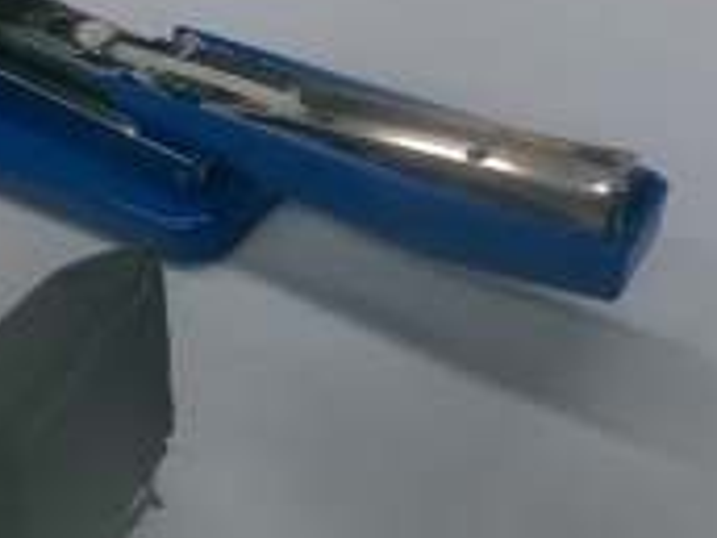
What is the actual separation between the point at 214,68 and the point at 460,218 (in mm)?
68

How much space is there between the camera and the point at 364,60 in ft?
0.818

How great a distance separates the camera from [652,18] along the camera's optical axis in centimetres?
26.0

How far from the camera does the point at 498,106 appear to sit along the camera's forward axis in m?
0.231

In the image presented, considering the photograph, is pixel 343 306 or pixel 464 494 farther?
pixel 343 306

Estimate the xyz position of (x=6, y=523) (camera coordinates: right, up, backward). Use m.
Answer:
(-0.025, -0.018, -0.067)

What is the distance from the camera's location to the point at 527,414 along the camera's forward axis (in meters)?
0.164

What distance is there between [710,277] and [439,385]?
0.211 feet

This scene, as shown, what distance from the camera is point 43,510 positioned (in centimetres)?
7.0

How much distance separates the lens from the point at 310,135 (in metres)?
0.173

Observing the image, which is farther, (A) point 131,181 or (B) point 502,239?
(A) point 131,181

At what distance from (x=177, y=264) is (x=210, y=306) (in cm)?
1.5

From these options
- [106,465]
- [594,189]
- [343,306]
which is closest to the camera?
[106,465]

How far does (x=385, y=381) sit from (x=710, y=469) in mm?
60

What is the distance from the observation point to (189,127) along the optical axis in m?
0.185

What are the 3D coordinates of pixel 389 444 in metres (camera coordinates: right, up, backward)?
(0.006, -0.031, -0.161)

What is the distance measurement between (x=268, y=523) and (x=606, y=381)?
0.067 metres

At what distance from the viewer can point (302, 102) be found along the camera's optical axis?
0.180 meters

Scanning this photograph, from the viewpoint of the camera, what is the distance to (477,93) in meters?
0.236

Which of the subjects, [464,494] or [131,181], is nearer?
[464,494]

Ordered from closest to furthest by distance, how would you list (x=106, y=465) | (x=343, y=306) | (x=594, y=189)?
(x=106, y=465), (x=594, y=189), (x=343, y=306)

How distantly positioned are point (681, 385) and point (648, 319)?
0.017 metres

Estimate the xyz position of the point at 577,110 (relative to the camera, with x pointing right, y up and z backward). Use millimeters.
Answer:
(57, 41, -229)
